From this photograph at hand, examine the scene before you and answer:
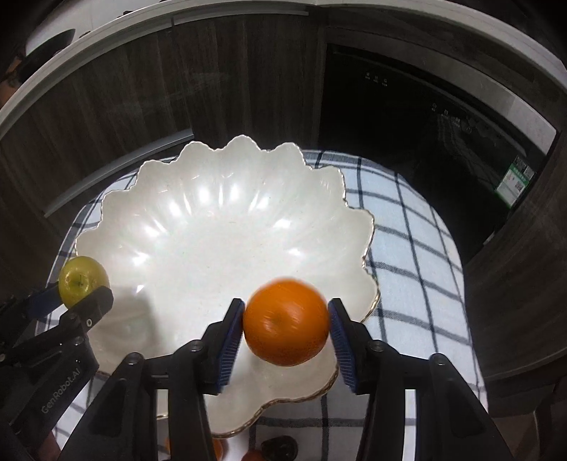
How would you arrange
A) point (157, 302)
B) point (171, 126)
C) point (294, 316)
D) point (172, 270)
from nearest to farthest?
1. point (294, 316)
2. point (157, 302)
3. point (172, 270)
4. point (171, 126)

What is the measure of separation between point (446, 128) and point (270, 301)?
1.417 ft

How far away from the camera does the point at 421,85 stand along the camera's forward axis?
29.7 centimetres

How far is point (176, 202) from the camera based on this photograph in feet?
0.799

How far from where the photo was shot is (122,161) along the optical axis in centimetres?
47.8

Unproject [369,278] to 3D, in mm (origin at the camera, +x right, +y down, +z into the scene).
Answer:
(58, 32, 137)

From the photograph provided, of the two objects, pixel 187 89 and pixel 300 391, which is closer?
pixel 300 391

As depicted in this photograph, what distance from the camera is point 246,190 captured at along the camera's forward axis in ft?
0.827

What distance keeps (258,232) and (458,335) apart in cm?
24.4

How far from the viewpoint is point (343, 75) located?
0.469 metres

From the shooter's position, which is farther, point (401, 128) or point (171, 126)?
point (171, 126)

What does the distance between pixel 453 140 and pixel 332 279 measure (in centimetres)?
36.4

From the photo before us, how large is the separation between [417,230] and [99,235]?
0.370 metres

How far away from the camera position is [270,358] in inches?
3.50

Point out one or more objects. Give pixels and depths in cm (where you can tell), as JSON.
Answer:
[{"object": "black appliance", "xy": [426, 116], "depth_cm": 32.5}, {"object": "blue-and-white checked cloth", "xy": [419, 255], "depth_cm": 21.7}, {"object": "green apple", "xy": [82, 282]}]

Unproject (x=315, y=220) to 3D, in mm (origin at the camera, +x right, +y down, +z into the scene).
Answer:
(31, -10, 214)

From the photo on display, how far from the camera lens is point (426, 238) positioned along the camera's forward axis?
0.758ft

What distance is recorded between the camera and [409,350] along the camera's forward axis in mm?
154
